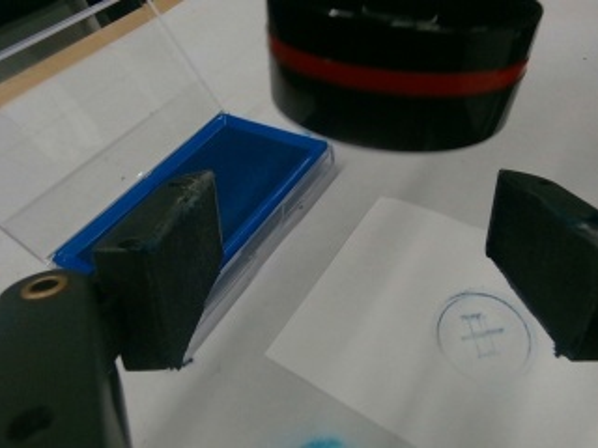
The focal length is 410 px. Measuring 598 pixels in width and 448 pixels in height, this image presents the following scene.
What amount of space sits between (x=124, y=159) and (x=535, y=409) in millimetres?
273

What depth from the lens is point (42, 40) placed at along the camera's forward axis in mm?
209

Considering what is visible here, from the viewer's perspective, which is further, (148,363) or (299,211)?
(299,211)

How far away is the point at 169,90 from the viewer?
10.42 inches

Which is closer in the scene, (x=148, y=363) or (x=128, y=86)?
(x=148, y=363)

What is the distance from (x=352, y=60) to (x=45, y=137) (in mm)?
207

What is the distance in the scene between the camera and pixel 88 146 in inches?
9.39

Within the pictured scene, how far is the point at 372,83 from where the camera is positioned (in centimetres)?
6.9

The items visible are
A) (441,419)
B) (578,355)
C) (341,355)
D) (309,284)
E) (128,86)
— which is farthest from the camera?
(128,86)

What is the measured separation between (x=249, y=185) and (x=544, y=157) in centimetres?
16.8

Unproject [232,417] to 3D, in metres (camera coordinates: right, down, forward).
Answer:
(-0.025, 0.075, 0.159)

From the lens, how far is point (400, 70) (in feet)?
0.219

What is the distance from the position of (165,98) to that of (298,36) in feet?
0.718

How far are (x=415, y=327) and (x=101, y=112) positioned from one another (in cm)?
20.8

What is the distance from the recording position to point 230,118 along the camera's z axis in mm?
264

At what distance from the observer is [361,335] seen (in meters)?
0.170

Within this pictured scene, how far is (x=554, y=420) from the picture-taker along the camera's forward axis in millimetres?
136

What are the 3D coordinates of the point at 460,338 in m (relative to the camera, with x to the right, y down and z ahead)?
(0.067, 0.047, 0.161)

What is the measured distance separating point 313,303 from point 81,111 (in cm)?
16.7

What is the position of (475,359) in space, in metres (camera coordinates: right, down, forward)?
(0.070, 0.054, 0.155)

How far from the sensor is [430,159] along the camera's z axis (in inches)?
9.19

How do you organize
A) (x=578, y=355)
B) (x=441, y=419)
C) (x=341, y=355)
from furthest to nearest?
1. (x=341, y=355)
2. (x=441, y=419)
3. (x=578, y=355)
